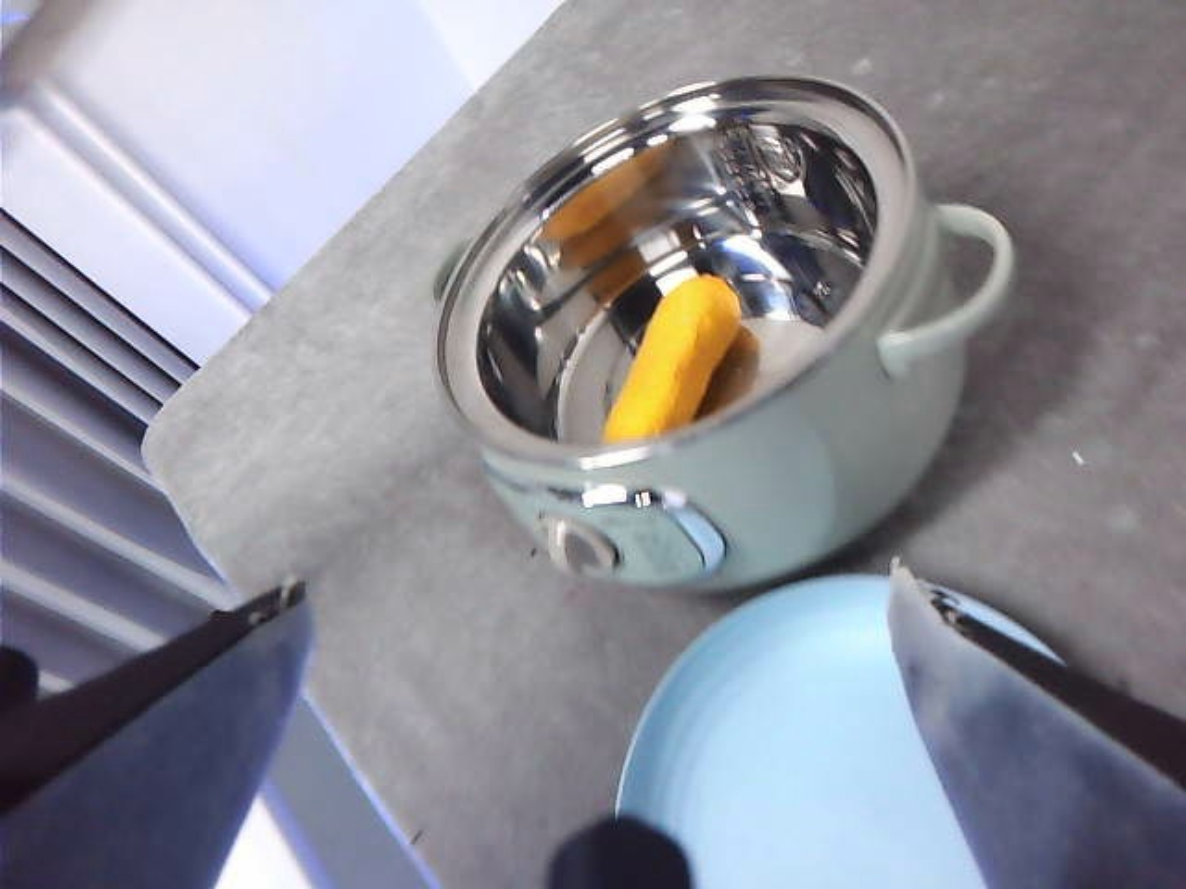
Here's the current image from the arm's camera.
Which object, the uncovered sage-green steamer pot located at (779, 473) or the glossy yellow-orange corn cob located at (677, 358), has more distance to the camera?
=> glossy yellow-orange corn cob
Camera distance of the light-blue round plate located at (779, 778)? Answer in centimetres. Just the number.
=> 35.7
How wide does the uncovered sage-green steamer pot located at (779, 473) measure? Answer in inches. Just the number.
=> 9.0
